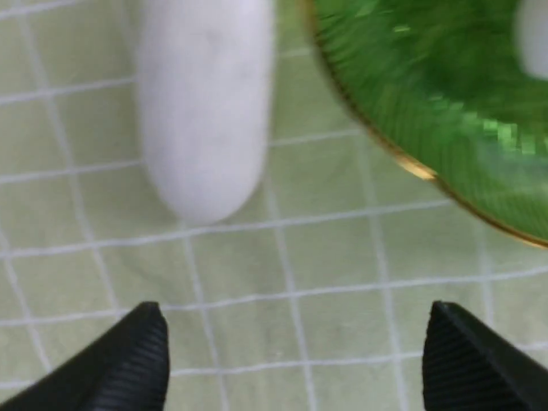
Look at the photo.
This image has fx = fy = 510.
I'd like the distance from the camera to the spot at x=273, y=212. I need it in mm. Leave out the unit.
248
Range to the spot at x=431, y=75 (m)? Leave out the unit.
0.218
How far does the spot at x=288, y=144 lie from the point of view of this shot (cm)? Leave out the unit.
23.9
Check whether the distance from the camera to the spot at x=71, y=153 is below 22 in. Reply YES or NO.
YES
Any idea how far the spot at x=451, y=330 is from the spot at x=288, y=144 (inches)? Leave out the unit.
6.0
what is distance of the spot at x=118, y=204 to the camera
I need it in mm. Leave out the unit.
255
